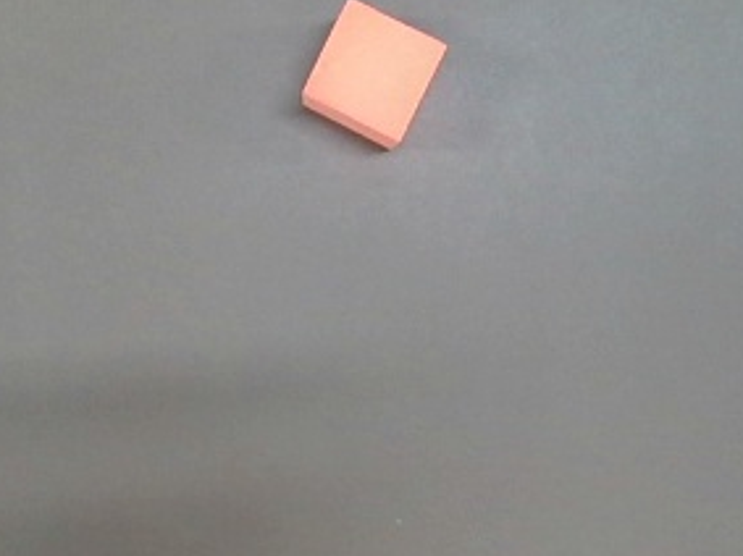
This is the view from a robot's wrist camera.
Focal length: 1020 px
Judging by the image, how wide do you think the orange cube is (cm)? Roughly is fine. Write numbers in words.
six centimetres
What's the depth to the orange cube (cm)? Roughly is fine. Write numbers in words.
fifty-seven centimetres
